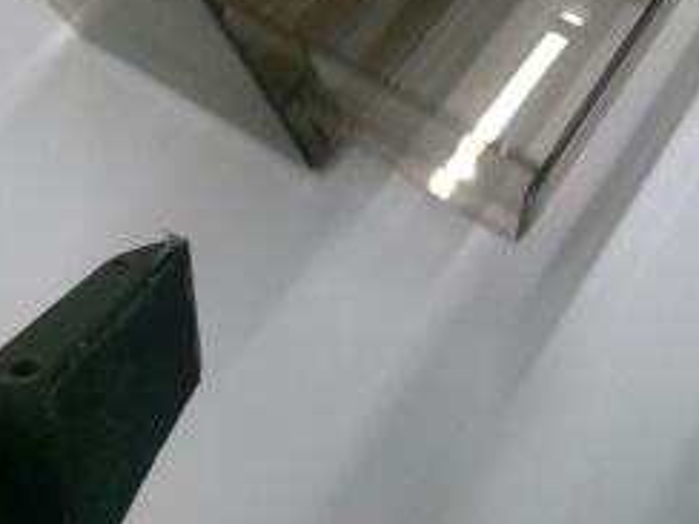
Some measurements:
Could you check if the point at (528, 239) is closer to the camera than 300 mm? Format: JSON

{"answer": true}

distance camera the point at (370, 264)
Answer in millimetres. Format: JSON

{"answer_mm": 190}

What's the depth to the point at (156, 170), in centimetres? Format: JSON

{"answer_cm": 22.3}

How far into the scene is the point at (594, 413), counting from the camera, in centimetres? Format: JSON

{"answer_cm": 15.9}

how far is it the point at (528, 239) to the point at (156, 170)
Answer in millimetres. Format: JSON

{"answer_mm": 131}

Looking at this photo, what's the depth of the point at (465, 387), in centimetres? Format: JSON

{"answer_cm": 17.0}

